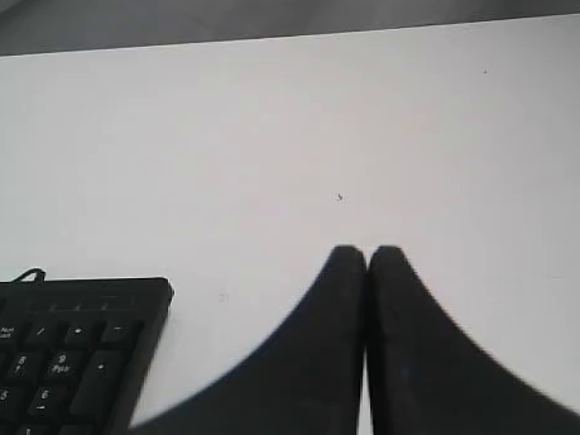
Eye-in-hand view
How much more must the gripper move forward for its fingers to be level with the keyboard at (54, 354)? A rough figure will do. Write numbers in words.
Six inches
